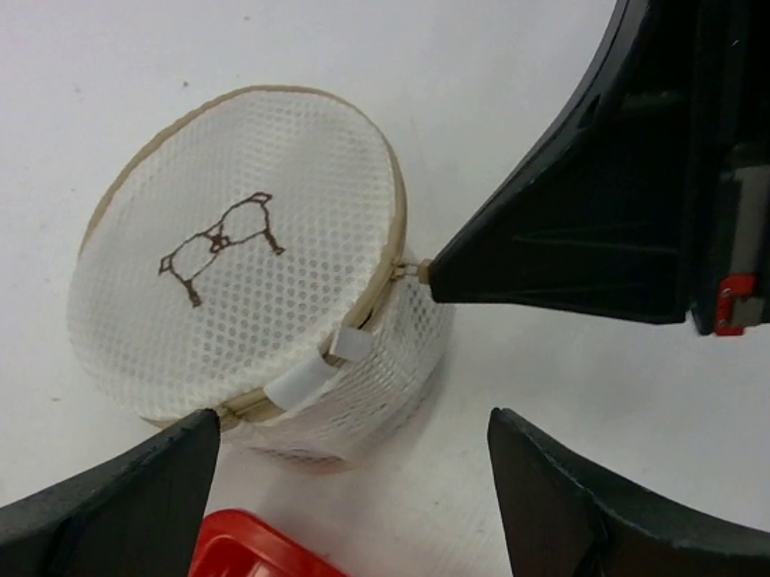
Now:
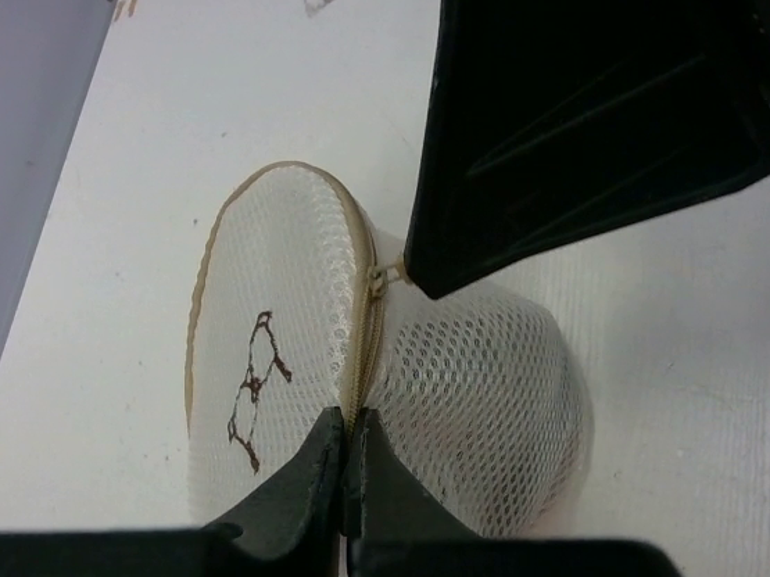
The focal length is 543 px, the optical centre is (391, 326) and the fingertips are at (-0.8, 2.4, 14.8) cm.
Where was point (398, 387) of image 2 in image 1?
[384, 340]
